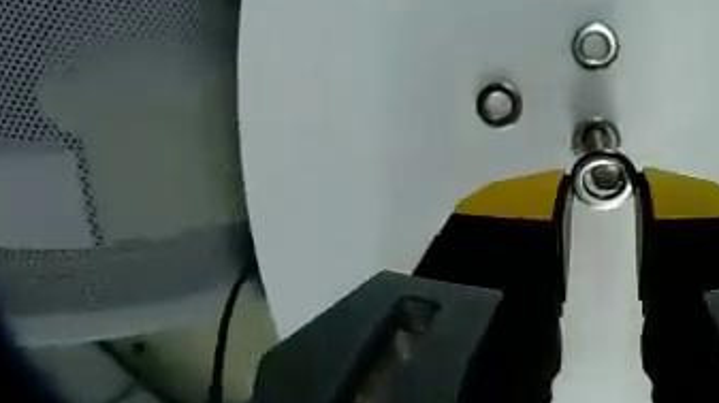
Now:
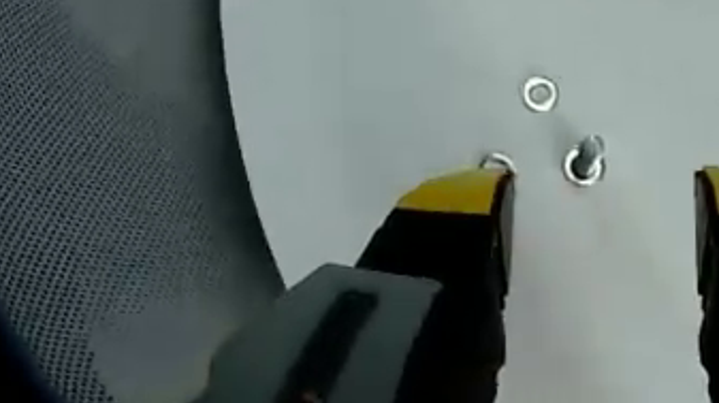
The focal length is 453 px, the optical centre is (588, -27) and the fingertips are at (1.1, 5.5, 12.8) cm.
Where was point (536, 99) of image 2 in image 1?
[589, 50]
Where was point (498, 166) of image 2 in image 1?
[507, 103]
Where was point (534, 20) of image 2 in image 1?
out of view
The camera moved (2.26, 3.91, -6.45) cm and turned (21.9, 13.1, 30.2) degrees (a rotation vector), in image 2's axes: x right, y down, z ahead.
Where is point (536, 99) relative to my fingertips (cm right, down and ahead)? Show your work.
Same point in image 1: (589, 50)
Lens distortion: small
Without the rotation = (589, 50) rotated by (-21.9, -13.1, -30.2) degrees = (576, 262)
Shift in y = 262 - 99 = 163 px
Pixels from centre = 262 - (-27) = 289 px
Depth = (focal length * move down - pixels from centre * move ahead) / shift = (453 * 3.91 - 289 * (-6.45)) / 163 = (1771.23 - (-1864.05)) / 163 = 3635.28 / 163 = 22.3 cm
Right of the camera ~ -2.6 cm
Down from the camera ~ 6.4 cm
Offset = (right, down, depth) - fingertips = (-2.6, 6.4, 22.3) - (1.1, 5.5, 12.8) = (-3.7, 0.9, 9.5) cm
Would the fingertips close on that exact spot? no
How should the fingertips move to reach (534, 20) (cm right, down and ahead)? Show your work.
Same point in image 1: out of view, so can't triangulate
Depth ~ 25.8 cm
Right of the camera = (x - centre x) * depth / focal length = (534 - 588) * 25.8 / 453 = -3.1 cm
Down from the camera = (y - centre y) * depth / focal length = (20 - (-27)) * 25.8 / 453 = 2.7 cm
Offset = (right, down, depth) - fingertips = (-3.1, 2.7, 25.8) - (1.1, 5.5, 12.8) = (-4.2, -2.8, 13.0) cm
Would the fingertips close on that exact spot? no
